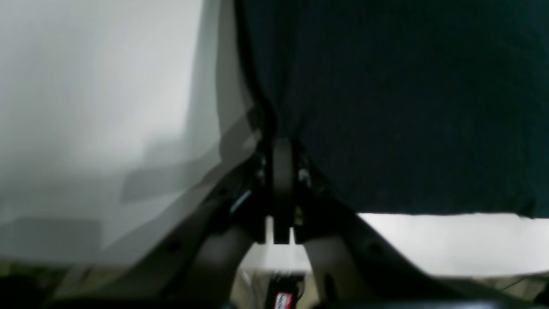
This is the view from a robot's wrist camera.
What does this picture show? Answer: It shows a close view of a black gripper at the edge of a dark cloth on a pale surface.
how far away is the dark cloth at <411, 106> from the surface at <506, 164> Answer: In the real scene, the surface at <506, 164> and the dark cloth at <411, 106> are separated by 8.4cm, point to point.
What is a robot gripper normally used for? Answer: Grasping and moving things.
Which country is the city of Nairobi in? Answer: Nairobi is in Kenya.
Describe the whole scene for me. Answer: A dark cloth lies over a pale, smooth surface, with its edge running down the middle of the view. The black gripper reaches in from the bottom and casts soft shadows to the left. Beyond the pale surface, along the bottom, there is a blurry, dim area with a few indistinct things in it.
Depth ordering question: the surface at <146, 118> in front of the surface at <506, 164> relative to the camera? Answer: Yes
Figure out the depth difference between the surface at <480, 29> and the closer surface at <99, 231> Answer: In this image, the surface at <480, 29> is behind the surface at <99, 231> by roughly 4.8cm.
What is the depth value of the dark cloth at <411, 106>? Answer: The depth at the dark cloth at <411, 106> is 14.8cm.
